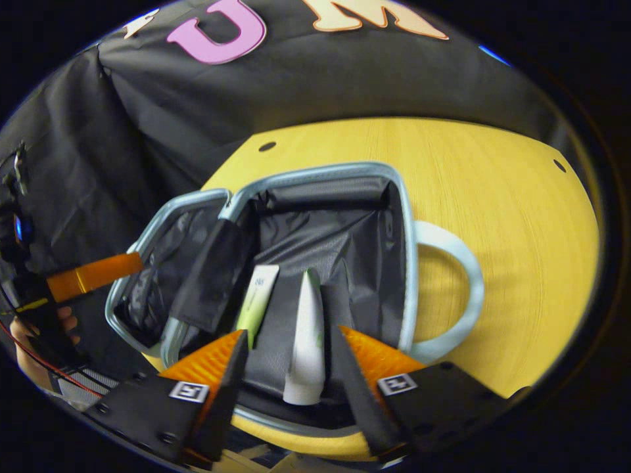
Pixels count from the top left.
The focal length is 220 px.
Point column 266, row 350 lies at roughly 21.0 centimeters from the camera.
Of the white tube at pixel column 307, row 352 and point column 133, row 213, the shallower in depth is the white tube at pixel column 307, row 352.
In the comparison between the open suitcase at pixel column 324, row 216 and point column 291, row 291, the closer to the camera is point column 291, row 291.
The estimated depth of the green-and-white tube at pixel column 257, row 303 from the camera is 24.0 centimeters.
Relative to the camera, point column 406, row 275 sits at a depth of 16.0 centimeters.
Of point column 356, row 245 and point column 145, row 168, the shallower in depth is point column 356, row 245.
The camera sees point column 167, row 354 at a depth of 15.7 centimeters.
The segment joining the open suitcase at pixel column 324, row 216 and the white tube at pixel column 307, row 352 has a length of 21.0 centimeters.
